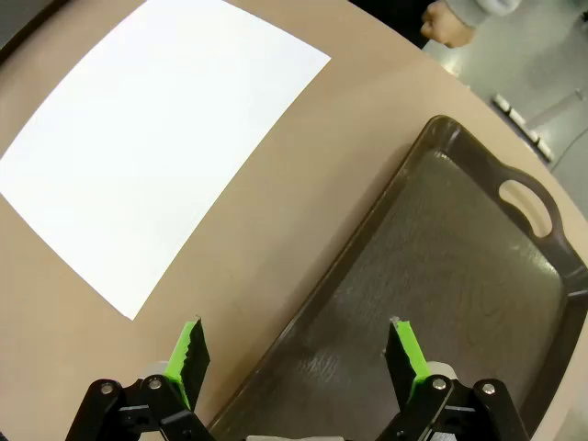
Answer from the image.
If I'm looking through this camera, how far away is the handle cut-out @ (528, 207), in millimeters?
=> Depth: 297 millimeters.
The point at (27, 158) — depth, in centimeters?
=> About 23.3 centimeters from the camera.
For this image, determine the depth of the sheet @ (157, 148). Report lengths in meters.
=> Around 0.255 meters.
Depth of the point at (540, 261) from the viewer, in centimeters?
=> Depth: 29.2 centimeters.
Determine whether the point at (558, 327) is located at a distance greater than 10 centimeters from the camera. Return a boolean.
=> True
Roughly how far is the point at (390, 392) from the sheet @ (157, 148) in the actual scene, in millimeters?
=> Estimated: 280 millimeters.
